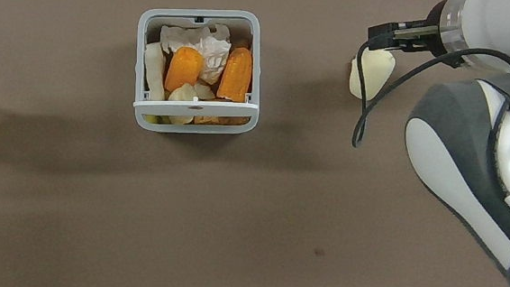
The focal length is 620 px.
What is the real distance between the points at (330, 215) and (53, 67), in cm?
44.2
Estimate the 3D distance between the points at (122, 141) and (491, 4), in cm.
52.2
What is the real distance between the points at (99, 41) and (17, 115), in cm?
15.5
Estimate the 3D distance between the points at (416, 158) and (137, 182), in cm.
45.1
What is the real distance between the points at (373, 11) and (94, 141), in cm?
44.1
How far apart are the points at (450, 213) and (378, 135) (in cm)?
14.3
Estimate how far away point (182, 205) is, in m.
0.857
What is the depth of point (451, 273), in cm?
85.1
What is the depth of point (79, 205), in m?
0.855
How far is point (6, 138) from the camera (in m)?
0.862
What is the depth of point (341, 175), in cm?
86.0
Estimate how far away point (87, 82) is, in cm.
88.3
